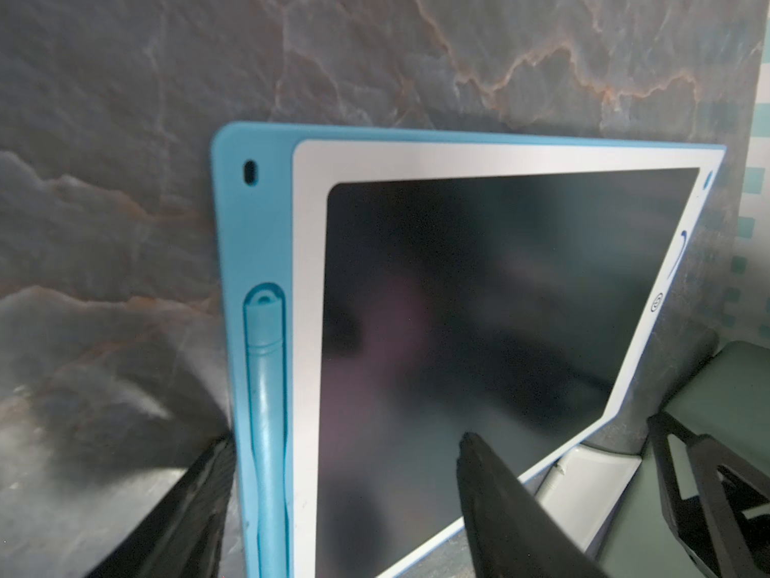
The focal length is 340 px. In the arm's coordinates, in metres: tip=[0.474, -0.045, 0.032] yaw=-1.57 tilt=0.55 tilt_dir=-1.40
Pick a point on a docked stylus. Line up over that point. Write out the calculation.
Docked stylus: at (265, 391)
Going straight down, the gripper lands at: (321, 430)
Error right in the picture ≈ -0.016 m
Error up in the picture ≈ 0.021 m
Picture right, in the arm's axes = (cos(yaw), sin(yaw)) = (cos(-1.57), sin(-1.57)) = (0.001, -1.000)
Picture up, in the arm's axes = (-sin(yaw), cos(yaw)) = (1.000, 0.001)
Move = error right × picture right + error up × picture up = -0.016 × (0.001, -1.000) + 0.021 × (1.000, 0.001) = (0.021, 0.016) m
Goal = tip + move = (0.474, -0.045) + (0.021, 0.016) = (0.495, -0.029) m
Length of the move = √(0.021² + 0.016²) = 0.026 m
Lined up to begin with (within 0.02 m)? 0.026 ≥ 0.02, so no
